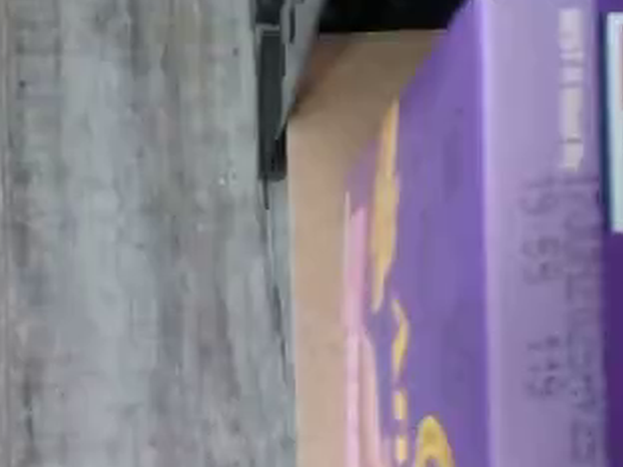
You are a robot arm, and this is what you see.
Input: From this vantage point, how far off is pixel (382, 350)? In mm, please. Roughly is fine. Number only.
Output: 211
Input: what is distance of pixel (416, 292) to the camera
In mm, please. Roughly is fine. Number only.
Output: 176
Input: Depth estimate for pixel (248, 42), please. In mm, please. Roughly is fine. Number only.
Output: 411
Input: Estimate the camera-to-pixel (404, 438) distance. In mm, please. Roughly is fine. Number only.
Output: 188
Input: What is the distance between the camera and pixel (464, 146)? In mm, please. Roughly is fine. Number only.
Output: 144
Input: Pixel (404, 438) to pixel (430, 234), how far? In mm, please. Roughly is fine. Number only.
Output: 39
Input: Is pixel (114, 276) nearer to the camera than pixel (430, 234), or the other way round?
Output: pixel (430, 234)
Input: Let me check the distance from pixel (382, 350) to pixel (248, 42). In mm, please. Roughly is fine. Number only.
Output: 220
